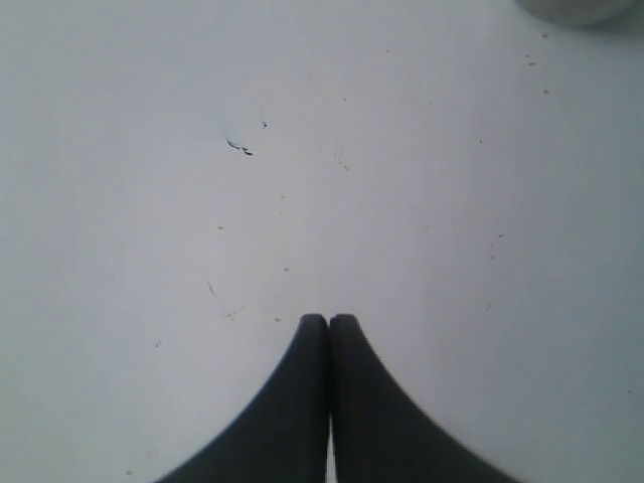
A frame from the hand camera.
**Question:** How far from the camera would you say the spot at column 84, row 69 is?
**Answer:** Around 256 millimeters.

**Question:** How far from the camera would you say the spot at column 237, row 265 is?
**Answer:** Around 235 millimeters.

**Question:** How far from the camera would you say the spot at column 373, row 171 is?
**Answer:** Around 236 millimeters.

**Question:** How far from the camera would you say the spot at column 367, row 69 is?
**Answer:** Around 243 millimeters.

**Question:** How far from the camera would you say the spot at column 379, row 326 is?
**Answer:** Around 225 millimeters.

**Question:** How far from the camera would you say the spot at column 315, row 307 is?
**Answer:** Around 229 millimeters.

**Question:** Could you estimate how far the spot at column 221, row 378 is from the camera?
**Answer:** Somewhere near 228 millimeters.

